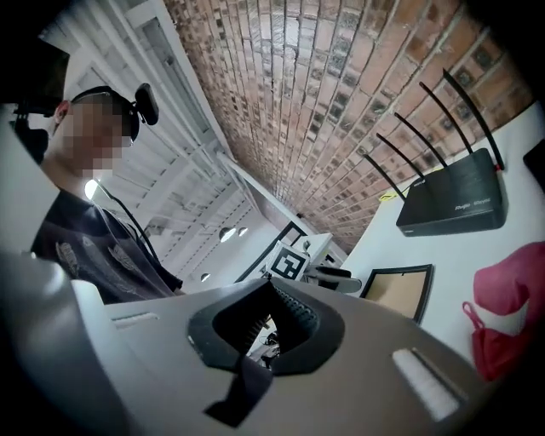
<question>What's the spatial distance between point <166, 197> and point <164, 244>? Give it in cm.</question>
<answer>Best guess: 148cm.</answer>
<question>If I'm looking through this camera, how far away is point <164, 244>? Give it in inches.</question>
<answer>Roughly 97in from the viewpoint.</answer>
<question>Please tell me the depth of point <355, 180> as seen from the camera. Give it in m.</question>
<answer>0.61m from the camera.</answer>
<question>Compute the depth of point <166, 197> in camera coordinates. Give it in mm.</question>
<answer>Roughly 1702mm from the viewpoint.</answer>
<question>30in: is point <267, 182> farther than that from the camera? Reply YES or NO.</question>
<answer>YES</answer>
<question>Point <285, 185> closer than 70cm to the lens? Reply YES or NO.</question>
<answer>NO</answer>
